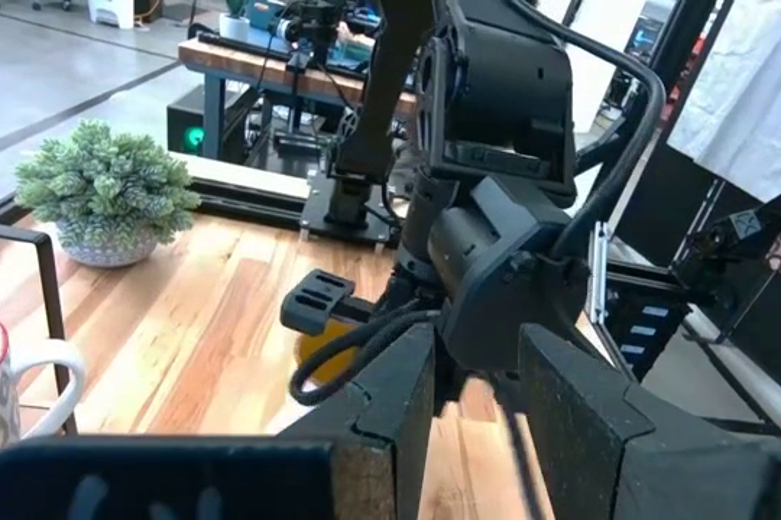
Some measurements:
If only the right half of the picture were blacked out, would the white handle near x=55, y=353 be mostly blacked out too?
No
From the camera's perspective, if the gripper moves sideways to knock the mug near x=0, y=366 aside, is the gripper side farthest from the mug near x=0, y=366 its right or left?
Right
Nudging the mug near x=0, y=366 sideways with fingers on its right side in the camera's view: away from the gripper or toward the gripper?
Away from the gripper
